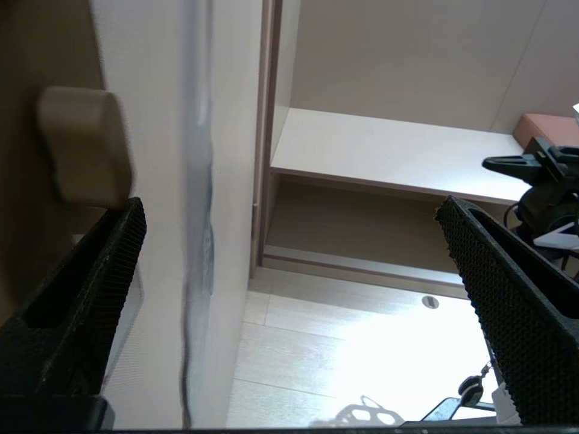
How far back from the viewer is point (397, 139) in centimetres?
143.6

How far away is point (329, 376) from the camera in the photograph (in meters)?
1.139

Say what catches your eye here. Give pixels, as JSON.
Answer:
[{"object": "sign", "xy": [202, 241]}]

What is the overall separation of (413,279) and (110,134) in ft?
4.627

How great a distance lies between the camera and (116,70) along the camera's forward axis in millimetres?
203

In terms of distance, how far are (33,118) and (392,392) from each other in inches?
47.39

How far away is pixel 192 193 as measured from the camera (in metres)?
0.405

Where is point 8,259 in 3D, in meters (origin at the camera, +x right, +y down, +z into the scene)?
(-0.083, 0.013, 0.108)

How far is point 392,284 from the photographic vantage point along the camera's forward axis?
144.1 cm

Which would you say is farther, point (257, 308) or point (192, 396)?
point (257, 308)

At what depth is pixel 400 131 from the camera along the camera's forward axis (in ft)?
4.920

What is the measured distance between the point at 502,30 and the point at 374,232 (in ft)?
2.650

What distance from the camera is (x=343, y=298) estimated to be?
1.374 meters

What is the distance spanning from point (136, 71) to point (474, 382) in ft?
2.225

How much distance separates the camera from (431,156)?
1360 mm

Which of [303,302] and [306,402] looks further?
[303,302]

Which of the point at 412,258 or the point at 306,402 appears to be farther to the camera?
the point at 412,258

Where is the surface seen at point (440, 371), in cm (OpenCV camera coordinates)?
(45.1, 46.6, 120.2)
